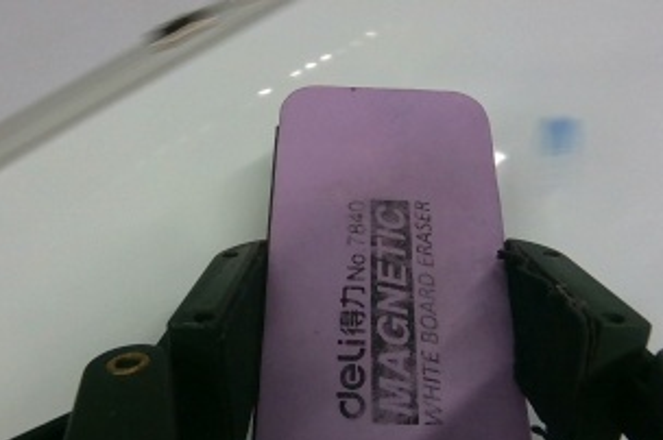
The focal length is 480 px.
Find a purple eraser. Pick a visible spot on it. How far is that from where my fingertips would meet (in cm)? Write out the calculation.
Where the fingertips would meet: pixel (380, 293), depth: about 11.4 cm
Purple eraser: pixel (393, 430), depth: about 7.7 cm
Forward = object depth - fingertip depth = 7.7 - 11.4 = -3.7 cm
Right of the fingertips: about -0.1 cm
Down from the fingertips: about 2.0 cm
Total distance = sqrt(forward^2 + right^2 + down^2) = sqrt((-3.7)^2 + (-0.1)^2 + 2.0^2) = 4.2 cm
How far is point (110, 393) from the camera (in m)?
0.06
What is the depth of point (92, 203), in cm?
14.5
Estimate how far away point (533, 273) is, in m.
0.08
